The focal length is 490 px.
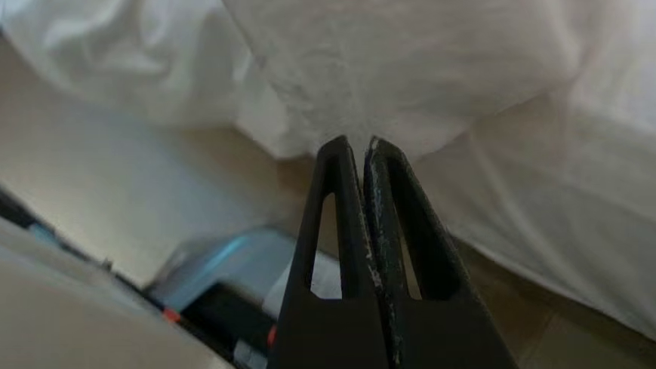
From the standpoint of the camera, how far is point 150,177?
4.109 ft

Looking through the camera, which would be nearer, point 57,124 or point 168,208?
point 168,208

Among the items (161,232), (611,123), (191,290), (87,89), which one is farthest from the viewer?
(161,232)

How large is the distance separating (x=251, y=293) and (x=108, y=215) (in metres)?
0.760

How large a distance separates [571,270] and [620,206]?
10.5cm

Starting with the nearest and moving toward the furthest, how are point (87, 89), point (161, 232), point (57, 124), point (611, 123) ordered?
point (611, 123) → point (87, 89) → point (161, 232) → point (57, 124)

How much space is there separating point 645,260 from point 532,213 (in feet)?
0.294

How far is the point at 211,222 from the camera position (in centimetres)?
112.1

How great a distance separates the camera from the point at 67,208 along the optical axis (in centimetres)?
132.0

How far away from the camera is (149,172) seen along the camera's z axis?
126.0cm

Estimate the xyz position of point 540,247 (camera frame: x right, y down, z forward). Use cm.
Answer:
(19.4, 5.7, 43.9)

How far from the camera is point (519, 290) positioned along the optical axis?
837 mm

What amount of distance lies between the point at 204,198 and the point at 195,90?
2.285 ft

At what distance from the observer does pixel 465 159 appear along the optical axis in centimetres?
42.4

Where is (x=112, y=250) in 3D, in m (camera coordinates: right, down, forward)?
(-0.534, 0.163, 1.190)

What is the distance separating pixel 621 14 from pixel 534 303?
1.961 ft

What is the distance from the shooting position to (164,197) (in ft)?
3.955

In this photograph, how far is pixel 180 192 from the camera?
3.916 ft

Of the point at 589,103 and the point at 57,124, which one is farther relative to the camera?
the point at 57,124

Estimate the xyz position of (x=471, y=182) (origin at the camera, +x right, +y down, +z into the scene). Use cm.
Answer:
(13.2, -0.2, 44.0)

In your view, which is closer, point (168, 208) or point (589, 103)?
point (589, 103)

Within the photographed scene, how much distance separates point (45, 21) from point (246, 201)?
64.3cm

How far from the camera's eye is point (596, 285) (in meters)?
0.414
